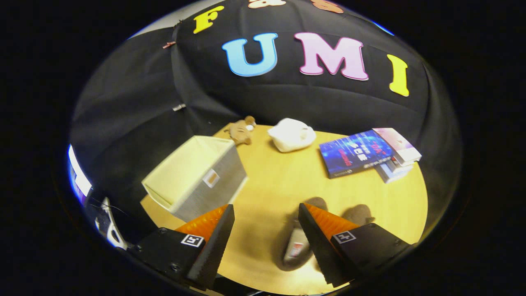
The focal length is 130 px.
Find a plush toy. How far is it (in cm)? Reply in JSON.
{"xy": [241, 130], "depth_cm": 65.5}
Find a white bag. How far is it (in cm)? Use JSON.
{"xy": [292, 135], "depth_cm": 49.9}
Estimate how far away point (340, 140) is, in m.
0.484
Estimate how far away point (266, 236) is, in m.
0.287
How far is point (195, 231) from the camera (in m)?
0.078
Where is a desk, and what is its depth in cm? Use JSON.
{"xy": [279, 180], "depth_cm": 44.5}
